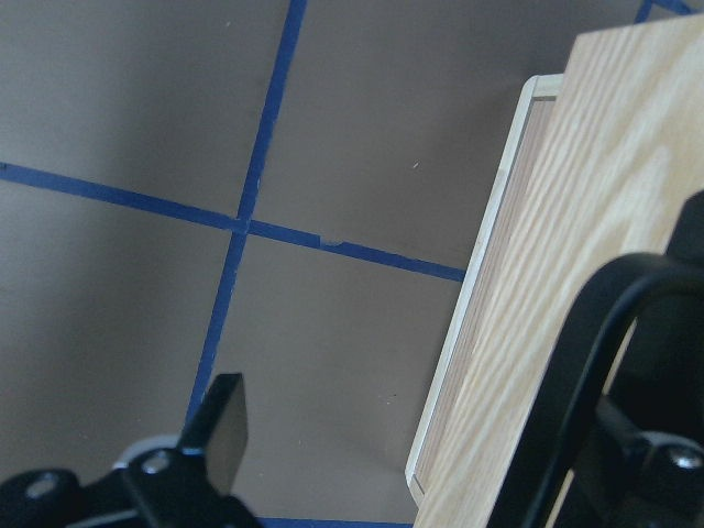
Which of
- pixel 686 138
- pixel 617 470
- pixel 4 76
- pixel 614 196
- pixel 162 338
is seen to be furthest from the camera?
pixel 162 338

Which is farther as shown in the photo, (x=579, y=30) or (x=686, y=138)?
(x=579, y=30)

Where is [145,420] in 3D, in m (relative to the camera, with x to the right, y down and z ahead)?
(-0.153, 0.113, 0.366)

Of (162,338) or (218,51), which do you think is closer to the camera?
(218,51)

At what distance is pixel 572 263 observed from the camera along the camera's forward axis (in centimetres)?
22.2

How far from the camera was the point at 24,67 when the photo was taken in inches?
11.28

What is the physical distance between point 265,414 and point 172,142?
20.7 cm

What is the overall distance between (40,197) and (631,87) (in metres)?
0.320

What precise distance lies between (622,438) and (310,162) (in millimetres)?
271

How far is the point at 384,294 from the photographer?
0.386 metres

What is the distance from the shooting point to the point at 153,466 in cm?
9.8

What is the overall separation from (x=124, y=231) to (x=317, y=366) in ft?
0.542

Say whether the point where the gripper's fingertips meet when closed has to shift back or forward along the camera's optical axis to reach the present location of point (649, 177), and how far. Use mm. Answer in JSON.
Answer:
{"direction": "forward", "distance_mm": 40}

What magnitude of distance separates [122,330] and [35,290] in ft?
0.187

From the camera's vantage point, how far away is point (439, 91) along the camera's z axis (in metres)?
0.352

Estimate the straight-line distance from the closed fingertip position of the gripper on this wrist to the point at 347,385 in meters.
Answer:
0.249

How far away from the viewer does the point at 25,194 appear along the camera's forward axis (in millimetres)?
305

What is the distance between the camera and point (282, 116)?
0.330 m

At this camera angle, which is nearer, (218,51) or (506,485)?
(506,485)

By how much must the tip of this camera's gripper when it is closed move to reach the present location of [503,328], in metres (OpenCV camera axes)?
(0.058, -0.007, 0.091)

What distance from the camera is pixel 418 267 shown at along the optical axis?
0.386 m

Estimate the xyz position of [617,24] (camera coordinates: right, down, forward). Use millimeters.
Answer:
(186, -172, 371)

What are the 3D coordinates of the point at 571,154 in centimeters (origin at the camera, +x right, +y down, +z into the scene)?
(9.6, -4.9, 23.5)

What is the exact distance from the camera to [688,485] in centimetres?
9.3

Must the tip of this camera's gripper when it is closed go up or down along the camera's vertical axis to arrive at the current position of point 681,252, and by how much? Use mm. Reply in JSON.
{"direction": "up", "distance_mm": 41}

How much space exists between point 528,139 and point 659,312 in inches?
8.40

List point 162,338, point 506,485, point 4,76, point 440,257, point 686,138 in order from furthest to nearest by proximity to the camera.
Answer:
point 440,257, point 162,338, point 4,76, point 686,138, point 506,485
